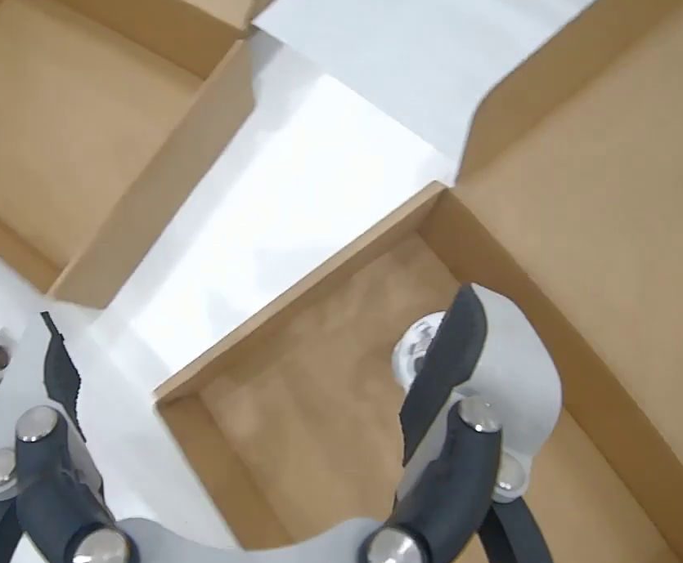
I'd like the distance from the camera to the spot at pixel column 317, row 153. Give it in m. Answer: Estimated at 0.308 m.
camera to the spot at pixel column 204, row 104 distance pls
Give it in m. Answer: 0.238 m from the camera.
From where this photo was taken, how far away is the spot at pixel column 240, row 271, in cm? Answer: It's 29.0 cm away.
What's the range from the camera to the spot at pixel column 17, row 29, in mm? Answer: 306 mm from the camera.
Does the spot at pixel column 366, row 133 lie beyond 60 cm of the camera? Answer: Nope.
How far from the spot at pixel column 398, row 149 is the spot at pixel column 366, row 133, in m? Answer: About 0.028 m, straight-line.
